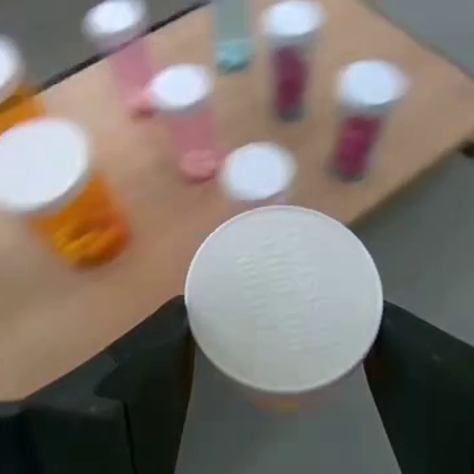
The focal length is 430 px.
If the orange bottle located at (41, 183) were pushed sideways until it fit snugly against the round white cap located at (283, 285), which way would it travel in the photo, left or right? Right
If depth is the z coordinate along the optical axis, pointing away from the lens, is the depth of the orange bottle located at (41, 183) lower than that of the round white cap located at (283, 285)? No
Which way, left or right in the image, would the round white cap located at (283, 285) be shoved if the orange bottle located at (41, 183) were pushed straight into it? Right
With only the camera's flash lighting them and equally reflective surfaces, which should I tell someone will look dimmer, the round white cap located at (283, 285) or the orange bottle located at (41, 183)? The orange bottle
